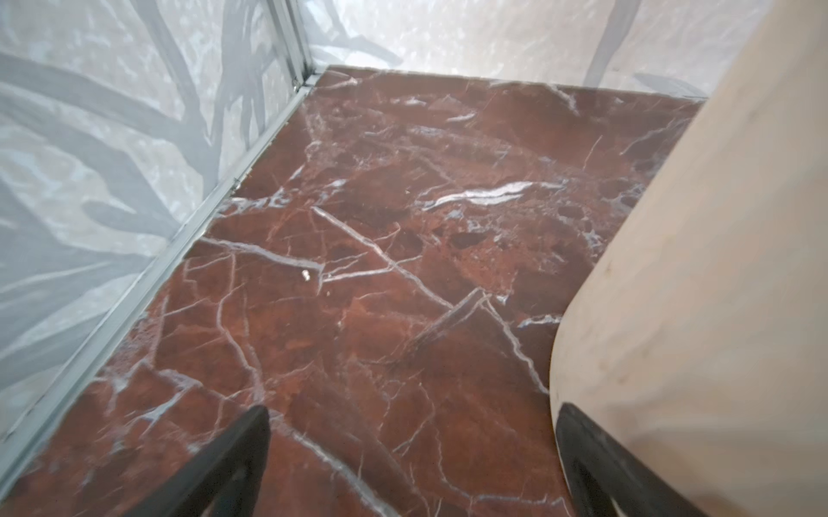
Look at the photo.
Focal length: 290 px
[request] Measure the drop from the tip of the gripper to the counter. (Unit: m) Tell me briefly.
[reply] To bring its tips level with the counter, the hand must descend 0.069 meters.
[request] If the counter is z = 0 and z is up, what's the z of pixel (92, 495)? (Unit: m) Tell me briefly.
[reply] Pixel (92, 495) is 0.000 meters above the counter.
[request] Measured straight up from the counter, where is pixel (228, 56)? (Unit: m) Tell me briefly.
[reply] Relative to the counter, the height of pixel (228, 56) is 0.036 meters.
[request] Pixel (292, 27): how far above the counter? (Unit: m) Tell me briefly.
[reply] Relative to the counter, the height of pixel (292, 27) is 0.031 meters.
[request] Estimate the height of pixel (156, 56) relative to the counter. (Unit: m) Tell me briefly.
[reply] Measured up from the counter, pixel (156, 56) is at 0.066 meters.
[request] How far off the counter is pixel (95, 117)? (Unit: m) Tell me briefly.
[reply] Relative to the counter, the height of pixel (95, 117) is 0.057 meters.
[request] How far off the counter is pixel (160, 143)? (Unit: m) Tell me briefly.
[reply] Measured up from the counter, pixel (160, 143) is at 0.017 meters.
